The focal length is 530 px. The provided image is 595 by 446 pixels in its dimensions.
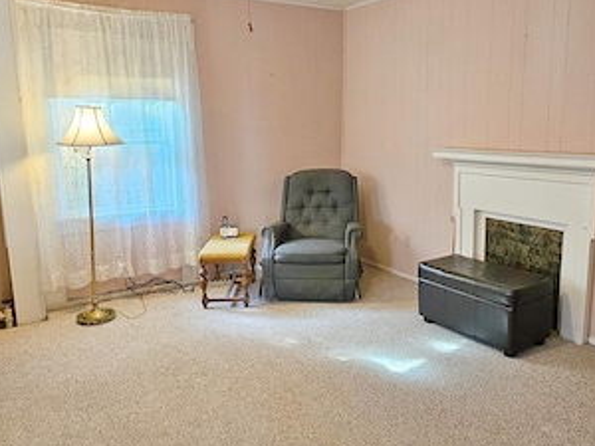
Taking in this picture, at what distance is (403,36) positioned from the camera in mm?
4424

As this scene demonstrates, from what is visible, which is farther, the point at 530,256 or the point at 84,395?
the point at 530,256

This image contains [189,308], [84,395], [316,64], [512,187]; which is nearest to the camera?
[84,395]

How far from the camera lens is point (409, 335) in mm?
3481

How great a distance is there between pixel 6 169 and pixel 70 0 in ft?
4.29

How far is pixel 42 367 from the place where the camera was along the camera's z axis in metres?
3.25

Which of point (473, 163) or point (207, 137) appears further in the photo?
point (207, 137)

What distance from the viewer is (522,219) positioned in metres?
3.54

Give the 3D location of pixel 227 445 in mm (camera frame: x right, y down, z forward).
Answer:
(-292, 972, 2402)

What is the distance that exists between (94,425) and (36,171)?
2.14 m

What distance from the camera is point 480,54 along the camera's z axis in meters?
3.74

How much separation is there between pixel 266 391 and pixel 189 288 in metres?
2.02

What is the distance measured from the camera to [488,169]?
3701 millimetres

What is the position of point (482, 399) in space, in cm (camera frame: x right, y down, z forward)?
(96, 90, 265)

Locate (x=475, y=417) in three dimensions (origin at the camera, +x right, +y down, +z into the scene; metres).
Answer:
(0.86, 0.93, 2.49)

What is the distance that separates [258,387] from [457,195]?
2100 mm

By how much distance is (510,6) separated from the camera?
3467mm

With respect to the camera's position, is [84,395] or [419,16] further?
[419,16]

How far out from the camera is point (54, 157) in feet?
13.5

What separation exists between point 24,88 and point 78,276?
1.41 metres

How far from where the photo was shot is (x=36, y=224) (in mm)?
4035

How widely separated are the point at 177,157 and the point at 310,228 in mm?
1253

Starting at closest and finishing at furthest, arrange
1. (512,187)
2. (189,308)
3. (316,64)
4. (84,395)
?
(84,395), (512,187), (189,308), (316,64)
